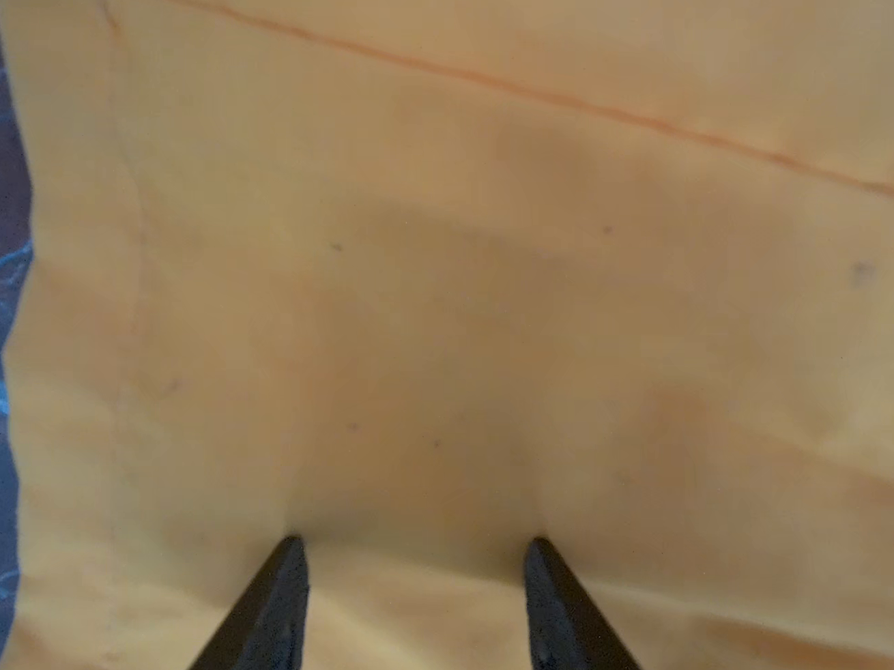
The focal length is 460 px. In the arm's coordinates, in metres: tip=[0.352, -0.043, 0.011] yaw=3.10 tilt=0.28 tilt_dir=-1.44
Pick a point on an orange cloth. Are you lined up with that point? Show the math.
Orange cloth: pixel (566, 217)
Spot straight below the gripper: (416, 566)
Error right in the image: about 0.026 m
Error up in the image: about 0.067 m
Image right, in the arm's axes = (cos(yaw), sin(yaw)) = (cos(3.10), sin(3.10)) = (-0.999, 0.042)
Image up, in the arm's axes = (-sin(yaw), cos(yaw)) = (-0.042, -0.999)
Move = error right * image right + error up * image up = 0.026 * (-0.999, 0.042) + 0.067 * (-0.042, -0.999) = (-0.029, -0.066) m
New position = tip + move = (0.352, -0.043) + (-0.029, -0.066) = (0.323, -0.109) m
Length of the move = sqrt((-0.029)^2 + (-0.066)^2) = 0.072 m
Lined up (within 0.02 m)? 0.072 >= 0.02, so no
